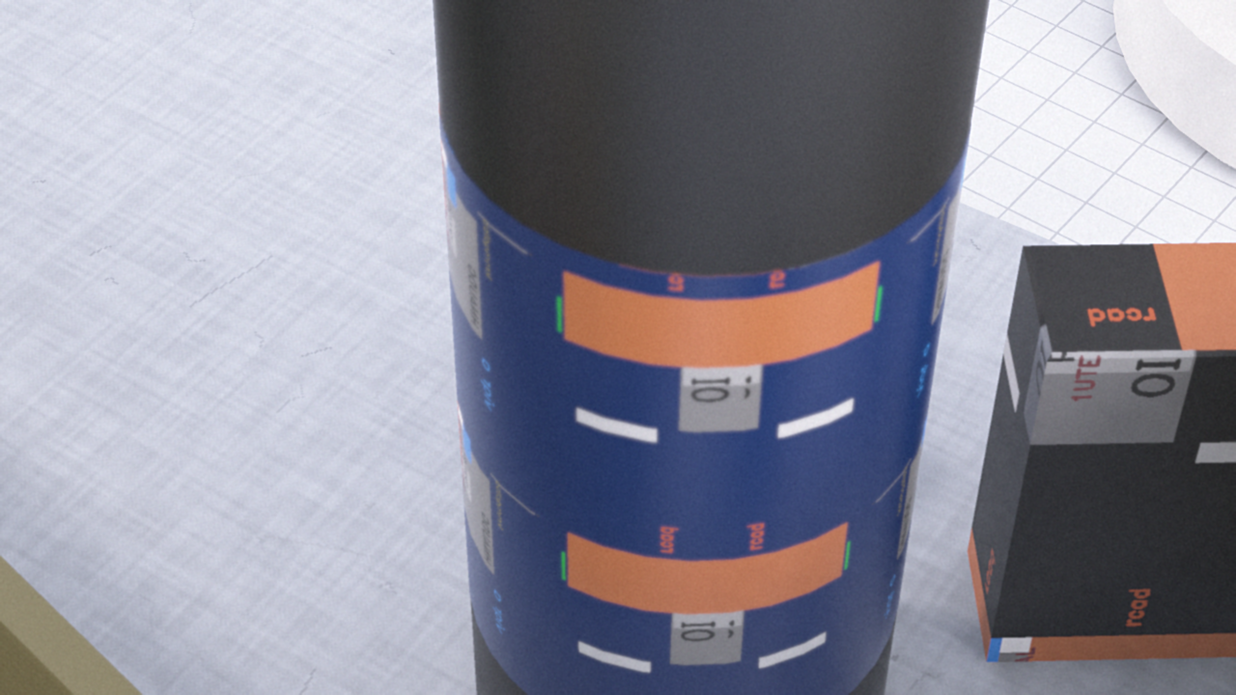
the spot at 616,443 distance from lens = 33.5 cm
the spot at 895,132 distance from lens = 30.0 cm
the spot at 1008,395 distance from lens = 42.1 cm
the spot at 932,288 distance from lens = 33.6 cm
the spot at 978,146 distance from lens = 55.5 cm
